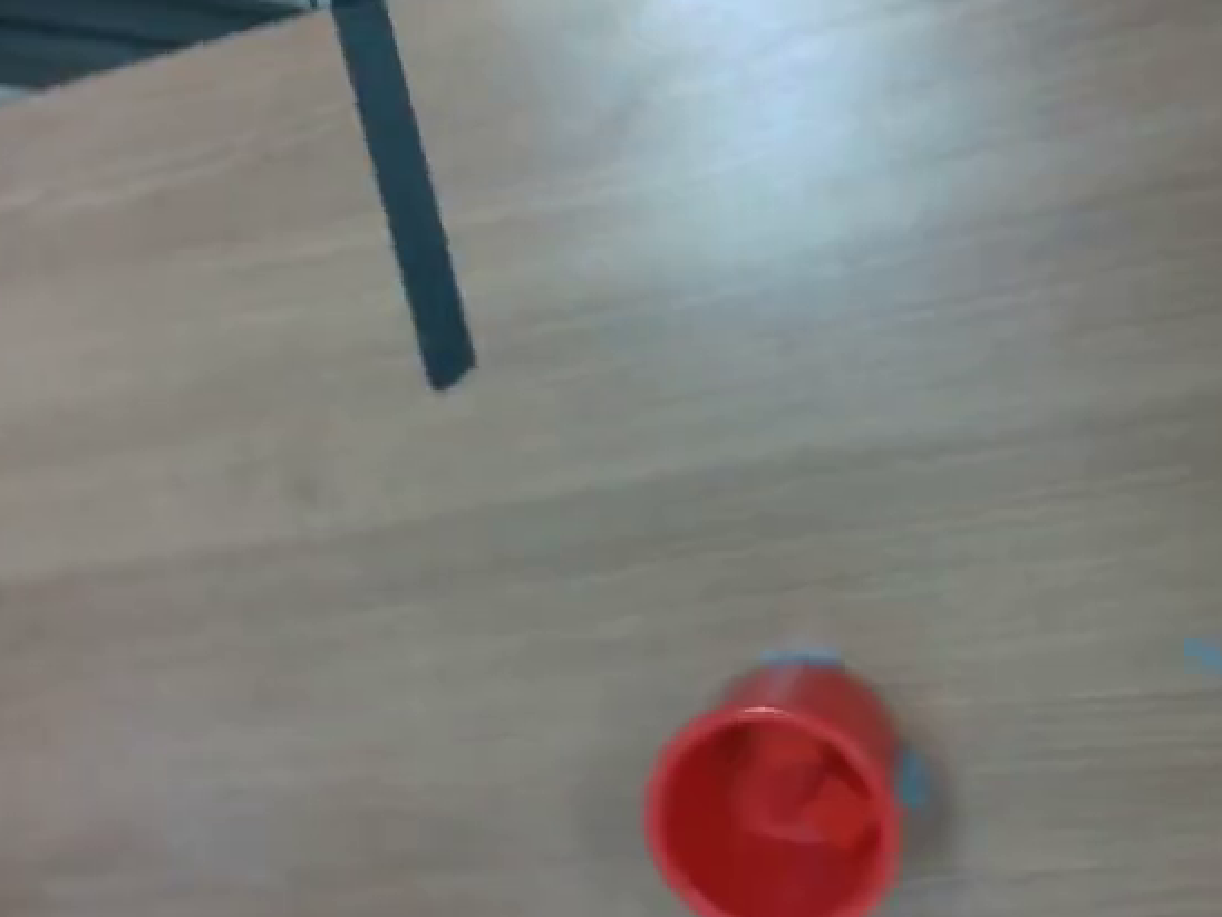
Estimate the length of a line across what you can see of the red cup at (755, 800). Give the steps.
Actual size ≈ 9.2 cm
Edges: (647, 800), (895, 800)
Size in the image = 895 - 647 = 248 px
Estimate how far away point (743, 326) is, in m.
0.537
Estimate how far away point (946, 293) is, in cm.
51.5
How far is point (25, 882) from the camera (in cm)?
69.1
